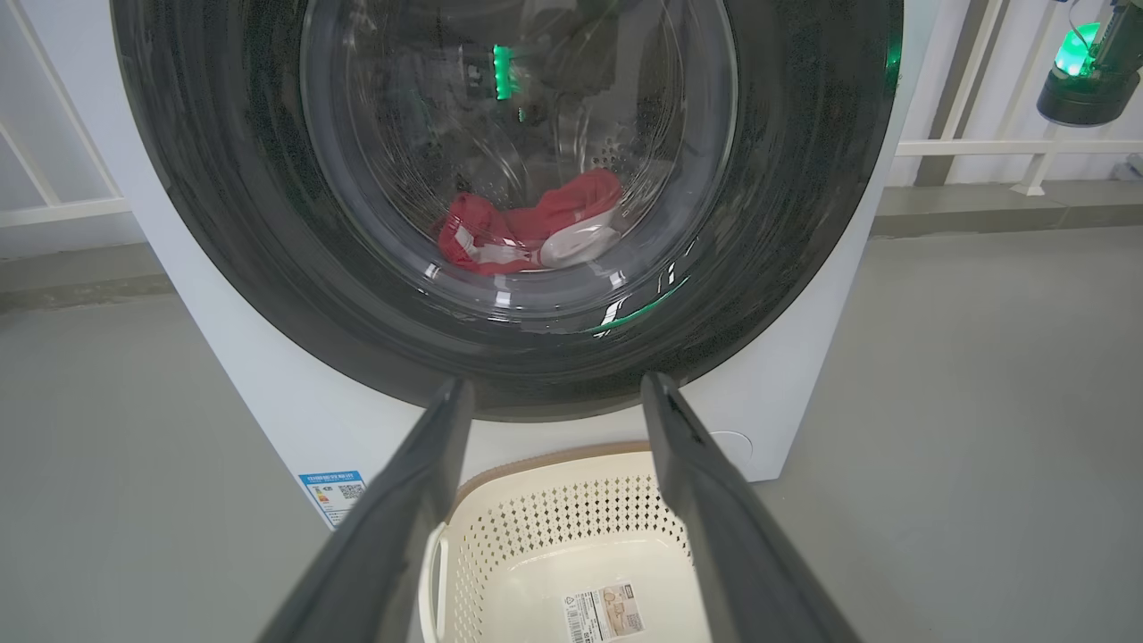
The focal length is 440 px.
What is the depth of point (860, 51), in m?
0.258
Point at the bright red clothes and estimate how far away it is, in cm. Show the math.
Location: (572, 201)
Endpoints: (438, 241), (615, 212)
Span in pixels = √((615 − 438)² + (241 − 212)²) = 179 px
Real span ≈ 17.3 cm
Distance = focal length × real span ÷ span in pixels = 440 × 17.3 ÷ 179 = 42.5 cm
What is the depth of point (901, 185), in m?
1.311
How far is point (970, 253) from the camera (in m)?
1.067
